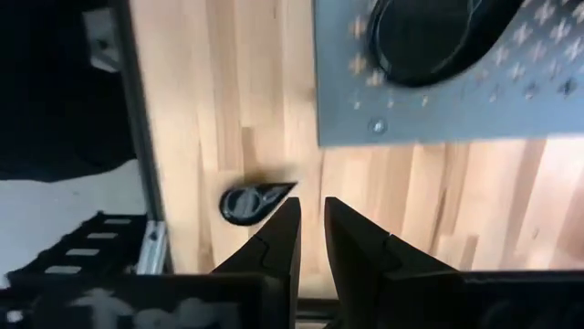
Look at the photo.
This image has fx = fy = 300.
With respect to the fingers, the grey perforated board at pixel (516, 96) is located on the right.
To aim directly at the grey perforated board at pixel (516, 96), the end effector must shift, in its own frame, up.
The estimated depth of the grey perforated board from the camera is 13.7 centimetres.
